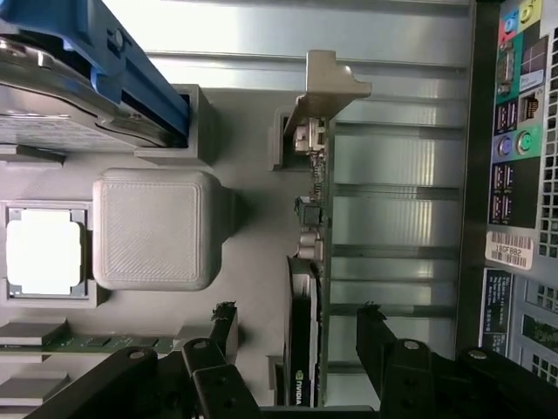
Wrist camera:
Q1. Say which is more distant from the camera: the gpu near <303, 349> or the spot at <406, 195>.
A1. The spot at <406, 195> lies farther out.

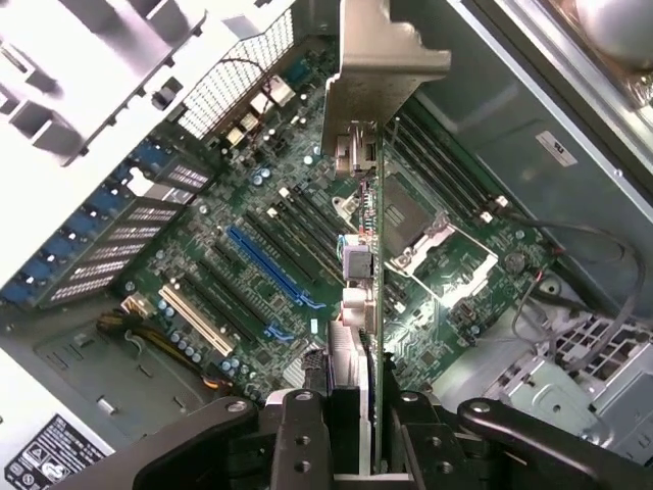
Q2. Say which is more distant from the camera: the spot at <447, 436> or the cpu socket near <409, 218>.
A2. The cpu socket near <409, 218> lies farther out.

